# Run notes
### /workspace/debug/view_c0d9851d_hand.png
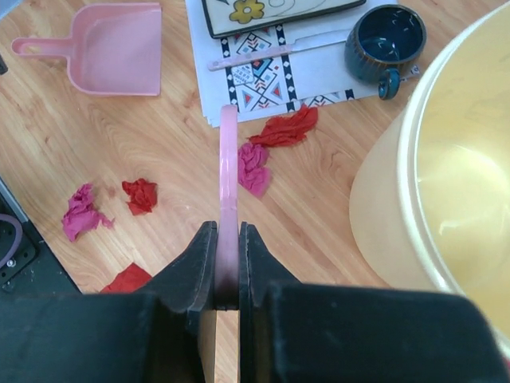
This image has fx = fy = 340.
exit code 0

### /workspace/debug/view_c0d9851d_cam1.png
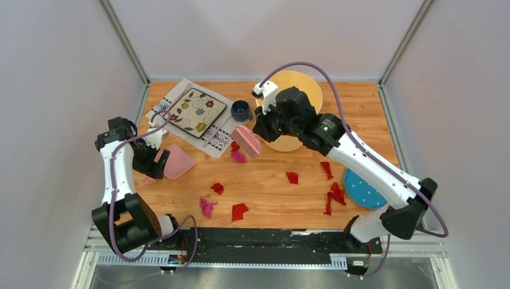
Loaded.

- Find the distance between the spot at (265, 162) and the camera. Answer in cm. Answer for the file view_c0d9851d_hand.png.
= 44.4
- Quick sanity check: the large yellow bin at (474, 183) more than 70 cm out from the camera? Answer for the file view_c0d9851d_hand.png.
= No.
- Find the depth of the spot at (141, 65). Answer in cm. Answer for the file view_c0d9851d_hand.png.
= 47.7
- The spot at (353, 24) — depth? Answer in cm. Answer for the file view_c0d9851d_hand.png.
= 46.5
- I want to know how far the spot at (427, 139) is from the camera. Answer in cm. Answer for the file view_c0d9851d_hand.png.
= 42.2
